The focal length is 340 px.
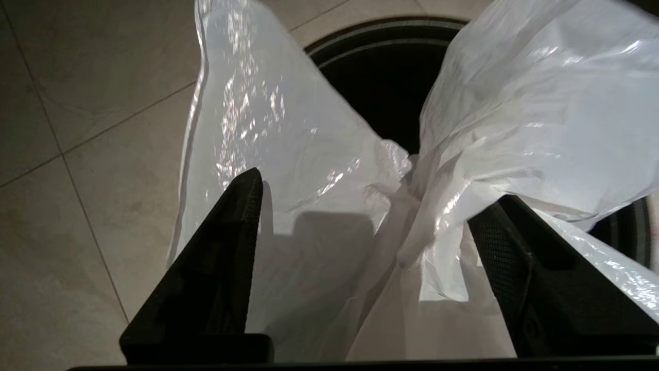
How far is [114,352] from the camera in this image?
0.46 m
